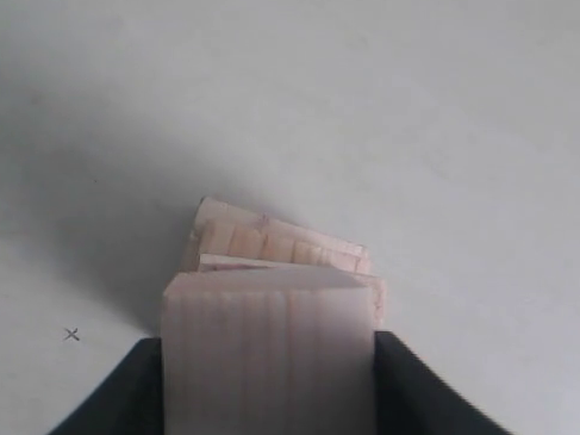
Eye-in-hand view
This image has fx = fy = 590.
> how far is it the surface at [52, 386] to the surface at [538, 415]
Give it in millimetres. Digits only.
276
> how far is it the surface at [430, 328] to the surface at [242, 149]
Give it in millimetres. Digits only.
150
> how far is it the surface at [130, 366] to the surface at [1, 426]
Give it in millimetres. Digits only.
260
